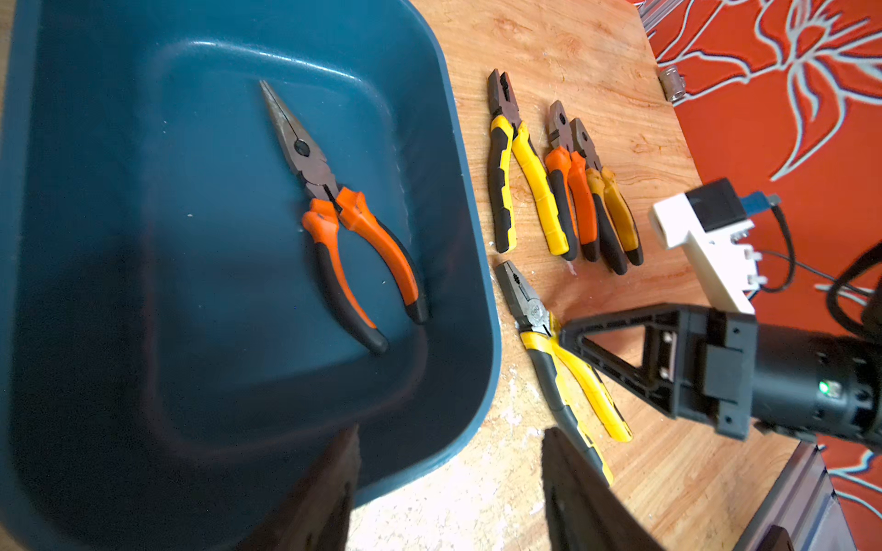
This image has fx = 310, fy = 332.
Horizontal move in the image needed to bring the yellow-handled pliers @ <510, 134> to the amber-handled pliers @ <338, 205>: left.
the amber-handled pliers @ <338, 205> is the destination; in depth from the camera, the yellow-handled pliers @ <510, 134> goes closer
